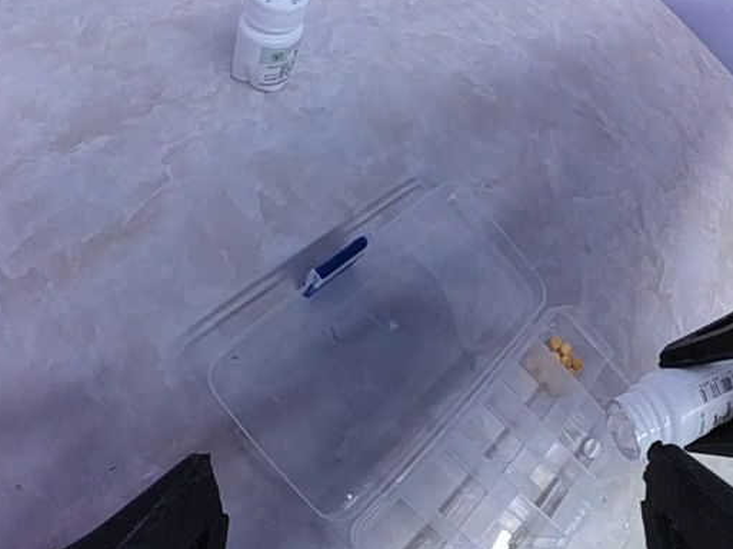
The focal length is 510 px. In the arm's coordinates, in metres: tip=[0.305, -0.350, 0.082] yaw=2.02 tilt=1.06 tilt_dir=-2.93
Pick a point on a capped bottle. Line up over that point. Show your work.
Capped bottle: at (269, 30)
Where the gripper would land: (346, 495)
Gap right in the picture ~ -0.054 m
Gap up in the picture ~ 0.164 m
Picture right, in the arm's axes = (cos(yaw), sin(yaw)) = (cos(2.02), sin(2.02)) = (-0.434, 0.901)
Picture up, in the arm's axes = (-sin(yaw), cos(yaw)) = (-0.901, -0.434)
Move = gap right * picture right + gap up * picture up = -0.054 * (-0.434, 0.901) + 0.164 * (-0.901, -0.434) = (-0.124, -0.120) m
New position = tip + move = (0.305, -0.350) + (-0.124, -0.120) = (0.181, -0.470) m
Distance to move = sqrt((-0.124)**2 + (-0.120)**2) = 0.173 m
Lined up before moving (within 0.02 m)? 0.173 >= 0.02, so no
